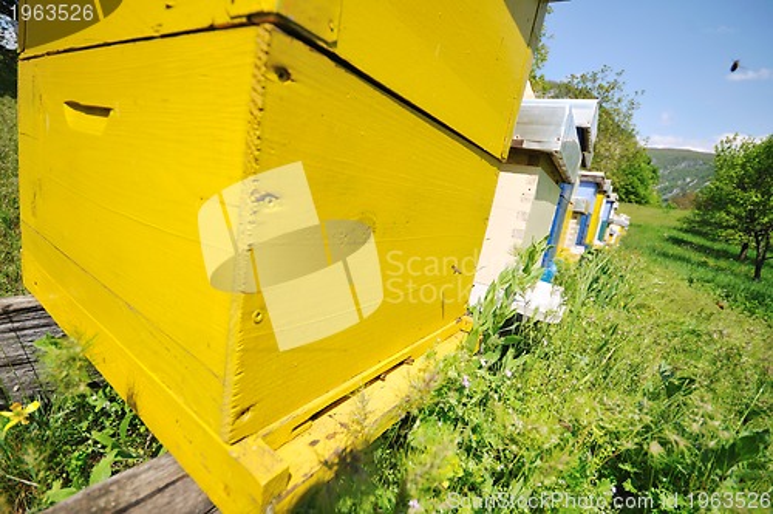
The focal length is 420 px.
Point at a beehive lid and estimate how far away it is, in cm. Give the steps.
Position in the image: (549, 133)
Edge pixels: (524, 99), (577, 172)
Apparent span = √((577 − 524)² + (172 − 99)²) = 90 px
Physical span ≈ 28.0 cm
Depth = focal length × physical span ÷ apparent span = 420 × 28.0 ÷ 90 = 130.7 cm
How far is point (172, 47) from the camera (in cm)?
50.1
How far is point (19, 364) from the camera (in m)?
0.813
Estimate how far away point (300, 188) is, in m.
0.499
